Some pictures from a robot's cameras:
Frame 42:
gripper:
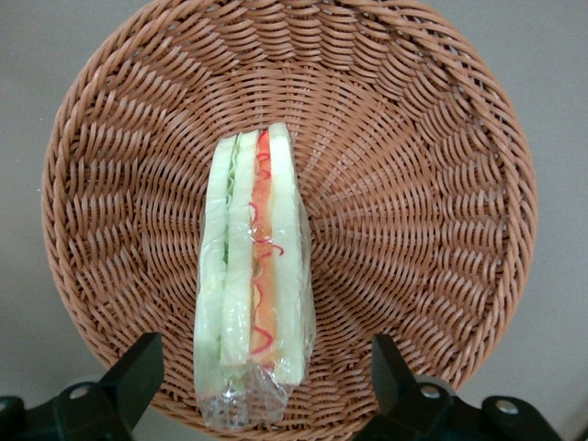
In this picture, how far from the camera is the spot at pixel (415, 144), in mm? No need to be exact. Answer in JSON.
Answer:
{"value_mm": 236}
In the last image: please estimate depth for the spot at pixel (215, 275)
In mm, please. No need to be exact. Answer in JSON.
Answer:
{"value_mm": 167}
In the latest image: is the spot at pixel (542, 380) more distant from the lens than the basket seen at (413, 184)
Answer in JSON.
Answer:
{"value": true}
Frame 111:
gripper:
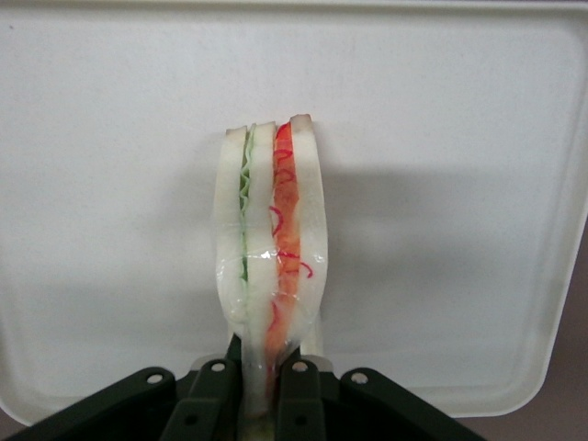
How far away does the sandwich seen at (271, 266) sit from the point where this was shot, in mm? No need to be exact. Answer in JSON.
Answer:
{"value_mm": 137}
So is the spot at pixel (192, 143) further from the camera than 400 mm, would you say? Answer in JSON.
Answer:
{"value": false}
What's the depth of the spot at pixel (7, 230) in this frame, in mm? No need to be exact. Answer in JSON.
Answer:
{"value_mm": 214}
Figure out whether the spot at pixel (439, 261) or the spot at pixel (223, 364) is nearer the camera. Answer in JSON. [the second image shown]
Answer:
{"value": "spot at pixel (223, 364)"}
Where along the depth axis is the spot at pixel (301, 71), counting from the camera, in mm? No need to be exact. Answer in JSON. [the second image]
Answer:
{"value_mm": 194}
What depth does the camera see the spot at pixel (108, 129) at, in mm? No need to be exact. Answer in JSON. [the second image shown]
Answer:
{"value_mm": 199}
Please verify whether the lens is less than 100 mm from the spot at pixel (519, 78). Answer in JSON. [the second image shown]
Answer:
{"value": false}
